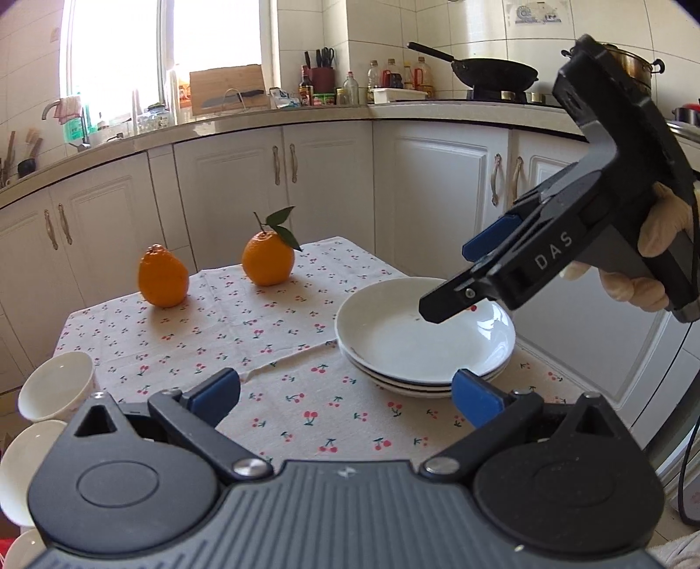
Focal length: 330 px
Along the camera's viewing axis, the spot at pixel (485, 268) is 15.1cm out.
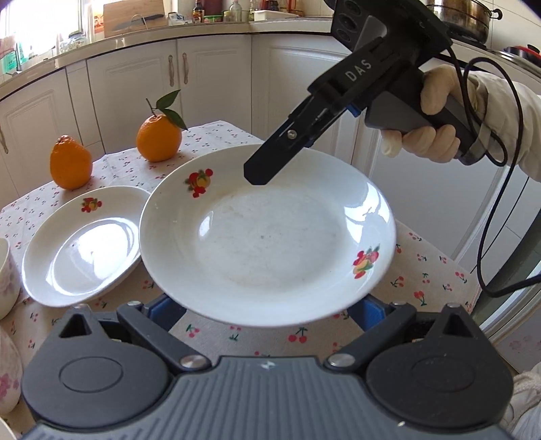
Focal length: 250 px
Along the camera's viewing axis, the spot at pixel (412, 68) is 14.5cm out.
